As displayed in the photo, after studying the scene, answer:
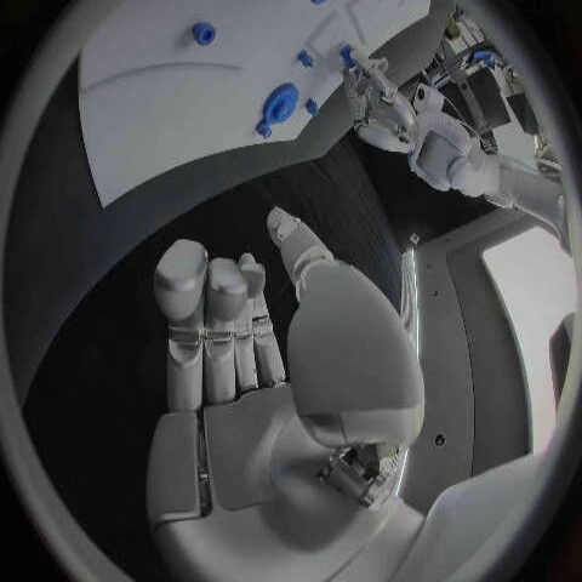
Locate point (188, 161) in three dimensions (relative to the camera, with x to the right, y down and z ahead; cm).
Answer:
(-13.2, -13.9, 17.0)

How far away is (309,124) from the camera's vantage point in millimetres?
322

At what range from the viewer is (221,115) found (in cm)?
14.1

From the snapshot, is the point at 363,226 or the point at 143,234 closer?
the point at 143,234

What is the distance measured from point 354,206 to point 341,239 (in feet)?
1.62

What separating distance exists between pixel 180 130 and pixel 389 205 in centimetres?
267.0

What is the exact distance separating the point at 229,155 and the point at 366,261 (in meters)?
1.56

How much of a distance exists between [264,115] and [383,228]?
2280 mm

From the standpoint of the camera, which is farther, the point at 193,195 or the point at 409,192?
the point at 409,192

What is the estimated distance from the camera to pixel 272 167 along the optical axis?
419 mm

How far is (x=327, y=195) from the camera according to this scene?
50.29 inches

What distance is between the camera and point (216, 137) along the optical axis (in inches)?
6.61

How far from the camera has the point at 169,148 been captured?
124 mm

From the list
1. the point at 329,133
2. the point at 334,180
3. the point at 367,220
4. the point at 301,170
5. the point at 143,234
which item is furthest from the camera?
the point at 367,220

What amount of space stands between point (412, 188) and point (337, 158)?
1.21 m

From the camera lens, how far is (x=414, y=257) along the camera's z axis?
197.2 cm

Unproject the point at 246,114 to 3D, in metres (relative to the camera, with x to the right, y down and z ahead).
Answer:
(-0.054, -0.191, 0.168)

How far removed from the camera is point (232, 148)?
8.65 inches

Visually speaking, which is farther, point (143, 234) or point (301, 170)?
point (301, 170)

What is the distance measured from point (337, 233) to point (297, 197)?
0.44m

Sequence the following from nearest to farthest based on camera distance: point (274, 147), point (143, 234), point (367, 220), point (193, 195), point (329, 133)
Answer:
point (143, 234) → point (193, 195) → point (274, 147) → point (329, 133) → point (367, 220)

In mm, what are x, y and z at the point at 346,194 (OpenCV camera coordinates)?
(602, -771, 1470)

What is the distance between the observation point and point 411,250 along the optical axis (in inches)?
82.85
